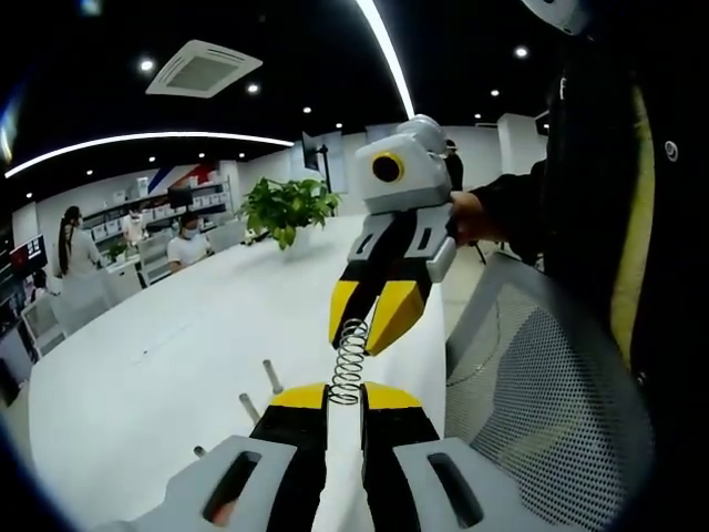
The spot at column 235, row 232 sits 150.8 cm from the camera.
Of the spot at column 525, row 379 and the spot at column 284, row 202, the one in front from the camera's view is the spot at column 525, row 379.
Of the spot at column 236, row 247 and the spot at column 261, row 297, the more remote from the camera is the spot at column 236, row 247.
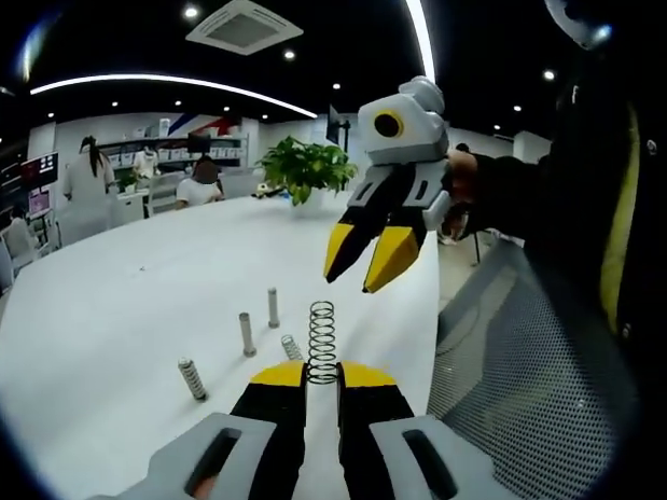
The spot at column 161, row 293 sits 32.4 cm from the camera.
Of the spot at column 348, row 301 and the spot at column 427, row 86, the one in front from the camera's view is the spot at column 427, row 86.
Of the spot at column 273, row 142 and the spot at column 181, row 111, the more remote from the camera is the spot at column 273, row 142.
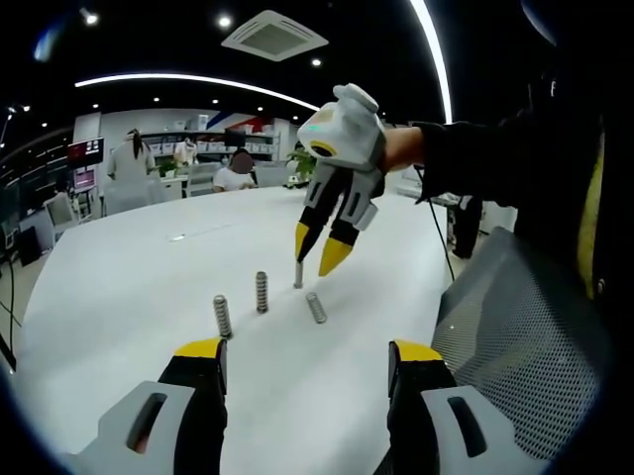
The spot at column 268, row 391 sits 16.0 cm from the camera.
Of the spot at column 327, row 366 and the bare pin at column 298, row 273, the one in front from the camera's view is the spot at column 327, row 366.
Of the spot at column 380, row 181 and the spot at column 384, row 260, the more remote from the camera is the spot at column 384, row 260.
